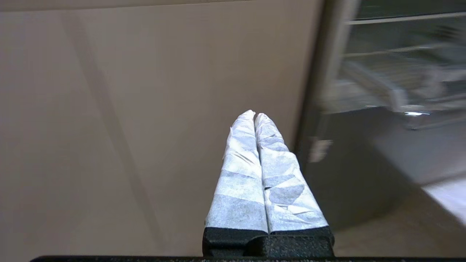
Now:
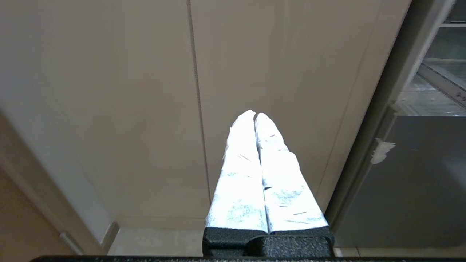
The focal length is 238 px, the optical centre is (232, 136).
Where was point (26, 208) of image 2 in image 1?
out of view
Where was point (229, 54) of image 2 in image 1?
[177, 81]
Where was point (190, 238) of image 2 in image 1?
out of view
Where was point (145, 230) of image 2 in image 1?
out of view
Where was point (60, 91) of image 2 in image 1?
out of view
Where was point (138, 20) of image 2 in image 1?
[53, 49]
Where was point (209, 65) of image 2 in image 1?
[155, 95]
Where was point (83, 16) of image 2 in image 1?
out of view
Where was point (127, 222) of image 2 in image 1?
out of view
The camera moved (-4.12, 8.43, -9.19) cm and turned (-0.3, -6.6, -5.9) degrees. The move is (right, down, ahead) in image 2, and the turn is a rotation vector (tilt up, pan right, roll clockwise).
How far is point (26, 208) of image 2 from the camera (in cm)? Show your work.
In image 1: out of view, so can't triangulate
Depth ~ 76.1 cm
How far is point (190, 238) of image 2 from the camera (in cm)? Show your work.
In image 1: out of view, so can't triangulate
Depth ~ 127.0 cm
